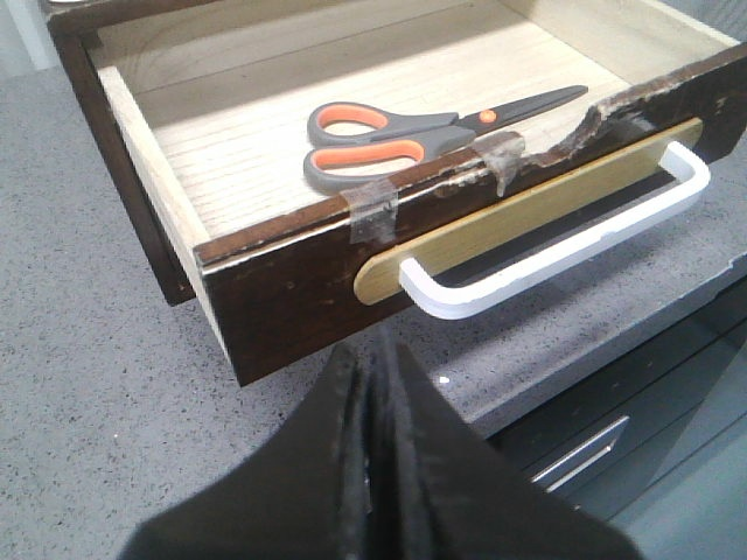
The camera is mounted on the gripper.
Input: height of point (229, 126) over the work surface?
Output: 121 millimetres
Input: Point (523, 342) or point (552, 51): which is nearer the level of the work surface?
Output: point (523, 342)
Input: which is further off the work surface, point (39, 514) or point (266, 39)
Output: point (266, 39)
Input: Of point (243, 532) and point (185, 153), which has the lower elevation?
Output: point (185, 153)
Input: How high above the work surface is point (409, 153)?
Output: 120 millimetres
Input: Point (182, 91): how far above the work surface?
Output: 126 millimetres
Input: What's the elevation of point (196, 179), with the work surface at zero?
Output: 118 millimetres
